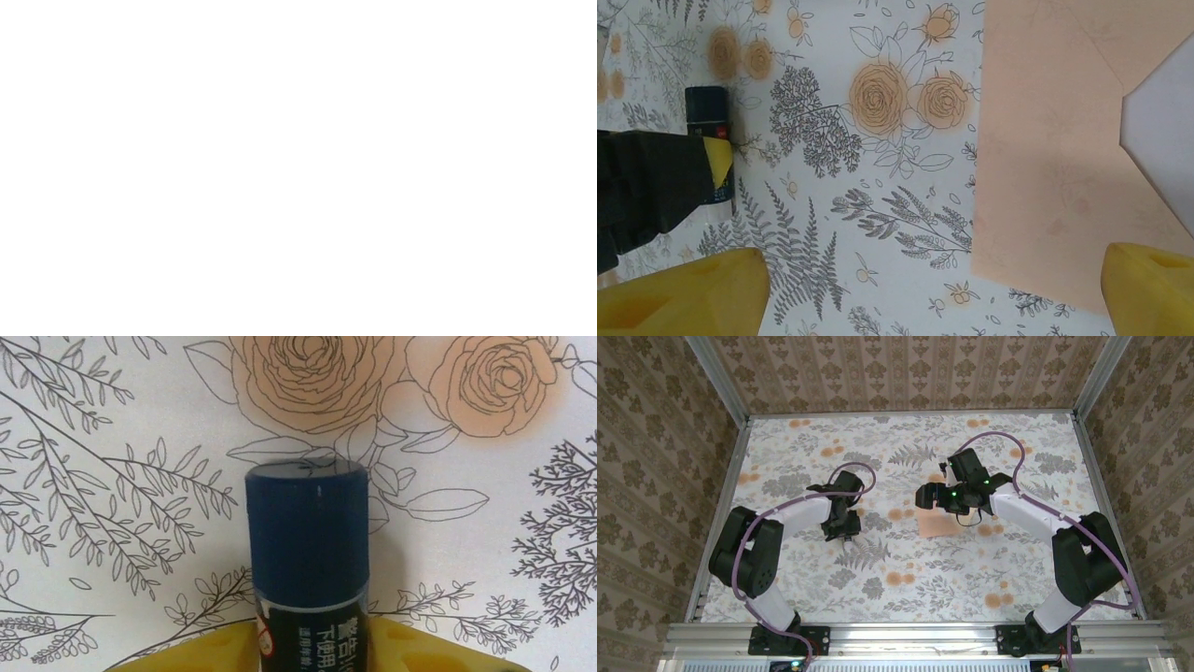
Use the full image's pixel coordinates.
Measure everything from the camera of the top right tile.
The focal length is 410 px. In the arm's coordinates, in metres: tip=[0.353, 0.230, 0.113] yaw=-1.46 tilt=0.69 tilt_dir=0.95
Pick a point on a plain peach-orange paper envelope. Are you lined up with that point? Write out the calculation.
Plain peach-orange paper envelope: at (1061, 70)
Where the gripper would land if it went straight down: (1049, 193)
Error right in the picture ≈ 0.007 m
Error up in the picture ≈ 0.053 m
Picture right, in the arm's axes = (cos(yaw), sin(yaw)) = (cos(-1.46), sin(-1.46)) = (0.111, -0.994)
Picture up, in the arm's axes = (-sin(yaw), cos(yaw)) = (0.994, 0.111)
Move = error right · picture right + error up · picture up = 0.007 · (0.111, -0.994) + 0.053 · (0.994, 0.111) = (0.053, -0.001) m
Goal = tip + move = (0.353, 0.230) + (0.053, -0.001) = (0.406, 0.229) m
Length of the move = √(0.053² + (-0.001)²) = 0.053 m
Lined up (within 0.02 m)? 0.053 ≥ 0.02, so no
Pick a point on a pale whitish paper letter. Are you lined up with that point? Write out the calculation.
Pale whitish paper letter: at (1186, 123)
Where the gripper would land if it went straight down: (1049, 193)
Error right in the picture ≈ 0.052 m
Error up in the picture ≈ 0.029 m
Picture right, in the arm's axes = (cos(yaw), sin(yaw)) = (cos(-1.46), sin(-1.46)) = (0.111, -0.994)
Picture up, in the arm's axes = (-sin(yaw), cos(yaw)) = (0.994, 0.111)
Move = error right · picture right + error up · picture up = 0.052 · (0.111, -0.994) + 0.029 · (0.994, 0.111) = (0.035, -0.048) m
Goal = tip + move = (0.353, 0.230) + (0.035, -0.048) = (0.388, 0.182) m
Length of the move = √(0.035² + (-0.048)²) = 0.059 m
Lined up (within 0.02 m)? 0.059 ≥ 0.02, so no
